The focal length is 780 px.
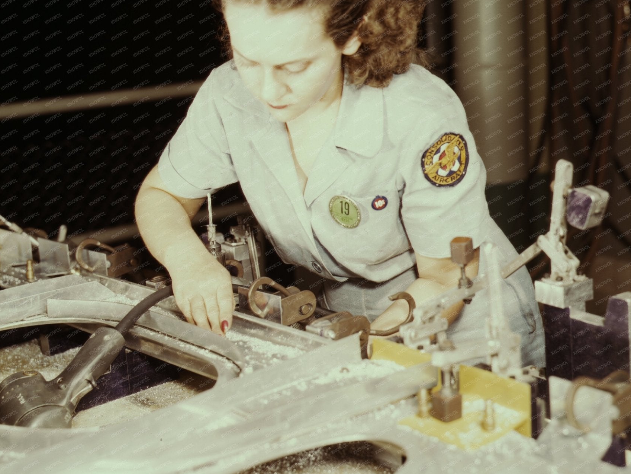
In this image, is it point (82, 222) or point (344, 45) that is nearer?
point (344, 45)

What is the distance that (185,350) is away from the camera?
1369 millimetres

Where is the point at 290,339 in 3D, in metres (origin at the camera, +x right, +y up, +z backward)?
(-0.04, -0.17, -1.31)

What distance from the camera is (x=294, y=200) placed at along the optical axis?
1.68m

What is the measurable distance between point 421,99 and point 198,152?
54 cm

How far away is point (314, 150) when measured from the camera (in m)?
1.68

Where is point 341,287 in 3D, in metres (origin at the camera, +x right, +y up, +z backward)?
(0.06, -0.12, -1.83)

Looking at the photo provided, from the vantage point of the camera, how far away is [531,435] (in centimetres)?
110

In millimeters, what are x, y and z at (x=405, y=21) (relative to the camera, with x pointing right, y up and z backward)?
(178, 428, -1543)

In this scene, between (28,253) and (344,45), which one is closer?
(344,45)

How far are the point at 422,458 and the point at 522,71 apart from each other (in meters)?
2.57

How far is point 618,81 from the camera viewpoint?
4.03m

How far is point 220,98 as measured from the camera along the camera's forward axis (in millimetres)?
1747

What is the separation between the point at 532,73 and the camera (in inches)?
138

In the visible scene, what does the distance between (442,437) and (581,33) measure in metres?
3.70

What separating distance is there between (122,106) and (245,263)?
6.22 feet

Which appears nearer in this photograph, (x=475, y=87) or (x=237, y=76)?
(x=237, y=76)

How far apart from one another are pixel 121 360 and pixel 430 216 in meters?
0.66

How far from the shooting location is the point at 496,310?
1.06 meters

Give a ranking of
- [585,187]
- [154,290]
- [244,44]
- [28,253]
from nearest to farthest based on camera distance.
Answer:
[585,187], [244,44], [154,290], [28,253]

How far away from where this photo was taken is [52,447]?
102cm

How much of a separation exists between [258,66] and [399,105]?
35cm

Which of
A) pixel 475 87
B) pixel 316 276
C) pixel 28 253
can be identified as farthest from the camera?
pixel 475 87
